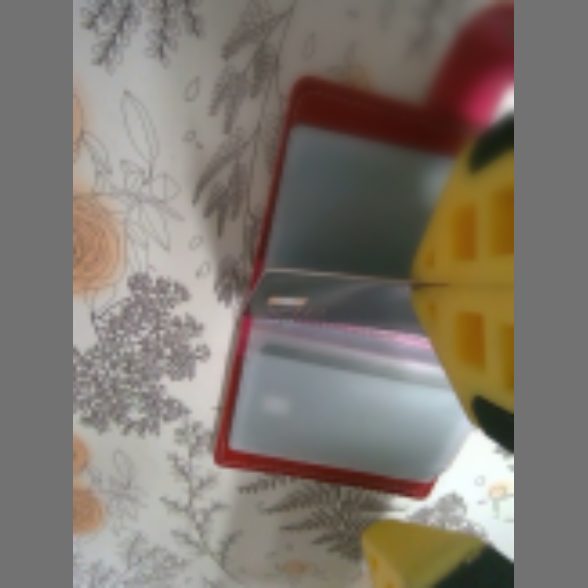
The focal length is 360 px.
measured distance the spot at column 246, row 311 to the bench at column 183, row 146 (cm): 6
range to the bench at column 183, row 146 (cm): 11
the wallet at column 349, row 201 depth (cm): 11
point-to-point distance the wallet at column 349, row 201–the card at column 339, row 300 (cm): 3
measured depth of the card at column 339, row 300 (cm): 11
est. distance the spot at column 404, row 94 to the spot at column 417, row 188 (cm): 3
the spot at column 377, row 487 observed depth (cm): 18
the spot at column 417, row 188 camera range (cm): 11
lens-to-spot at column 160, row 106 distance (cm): 11
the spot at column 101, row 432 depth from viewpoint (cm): 16
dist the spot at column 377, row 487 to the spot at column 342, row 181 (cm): 15
